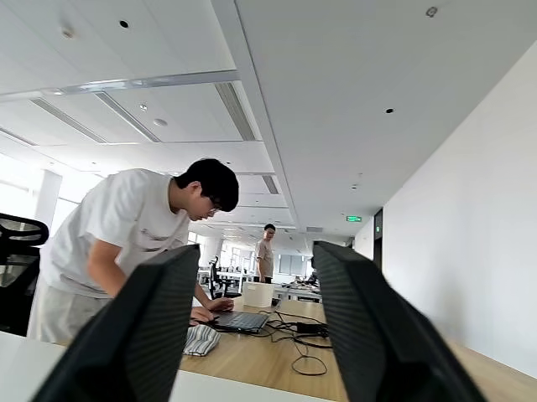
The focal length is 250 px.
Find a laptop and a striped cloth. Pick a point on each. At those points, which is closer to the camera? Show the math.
Laptop: at (233, 322), depth: about 82.7 cm
Striped cloth: at (202, 338), depth: about 63.2 cm
Comparison: 63.2 < 82.7
Answer: striped cloth
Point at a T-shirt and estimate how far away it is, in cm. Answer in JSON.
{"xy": [126, 213], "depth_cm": 82.6}
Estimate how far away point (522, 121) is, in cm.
115.5
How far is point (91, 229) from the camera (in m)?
0.809
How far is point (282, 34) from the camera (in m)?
1.199
